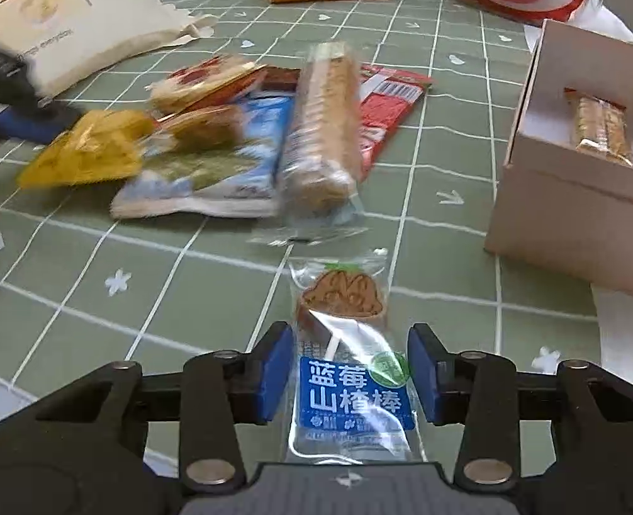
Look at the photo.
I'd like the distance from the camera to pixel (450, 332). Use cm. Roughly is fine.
19
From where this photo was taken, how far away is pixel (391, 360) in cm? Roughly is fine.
14
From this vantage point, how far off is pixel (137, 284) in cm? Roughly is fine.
21
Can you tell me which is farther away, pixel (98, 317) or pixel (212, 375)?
pixel (98, 317)
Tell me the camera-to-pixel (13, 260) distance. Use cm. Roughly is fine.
23
